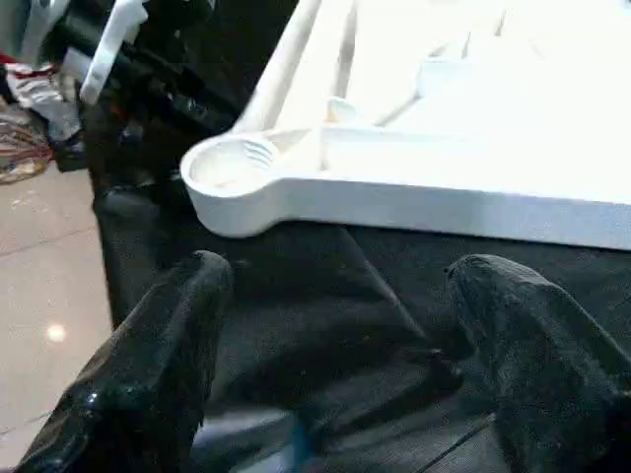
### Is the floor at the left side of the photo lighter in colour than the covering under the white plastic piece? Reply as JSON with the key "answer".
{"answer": "yes"}

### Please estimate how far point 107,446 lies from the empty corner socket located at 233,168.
171 mm

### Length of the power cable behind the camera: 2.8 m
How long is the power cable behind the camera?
The power cable behind the camera is 2.8 m long.

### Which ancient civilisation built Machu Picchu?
The Inca

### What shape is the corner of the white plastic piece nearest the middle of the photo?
The corner is round, like a short, hollow cylinder.

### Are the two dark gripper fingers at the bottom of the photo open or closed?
The gripper fingers are open, with a wide gap between them.

